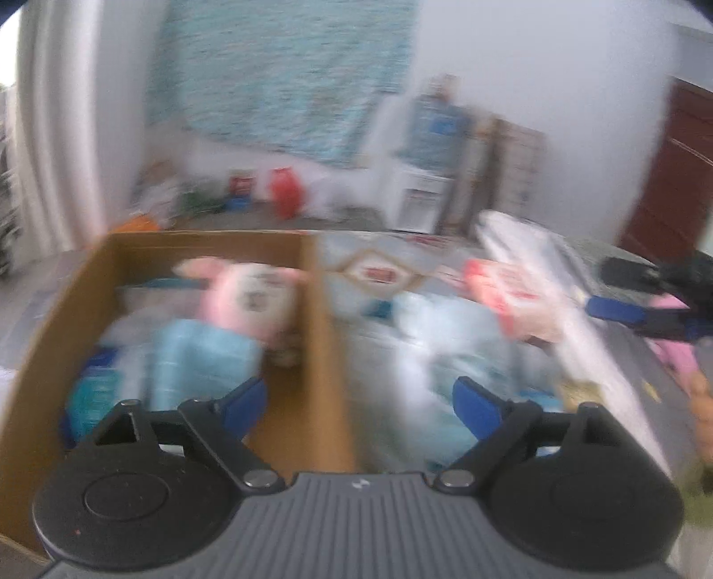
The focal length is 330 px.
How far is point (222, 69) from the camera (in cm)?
128.4
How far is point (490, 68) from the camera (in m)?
1.39
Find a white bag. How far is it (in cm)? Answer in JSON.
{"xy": [535, 241], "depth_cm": 67.8}
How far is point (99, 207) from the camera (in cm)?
108.9
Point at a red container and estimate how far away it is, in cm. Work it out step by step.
Location: (285, 192)
Edges: (272, 196), (303, 189)
Apparent size = √((303 - 272)² + (196 - 189)²) = 32 px
Real size ≈ 16.7 cm
Depth = focal length · real size / apparent size = 330 · 16.7 / 32 = 172.2 cm
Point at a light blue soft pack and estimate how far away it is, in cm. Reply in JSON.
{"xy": [196, 365], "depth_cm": 29.5}
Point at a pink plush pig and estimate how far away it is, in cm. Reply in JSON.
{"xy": [250, 299], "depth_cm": 32.2}
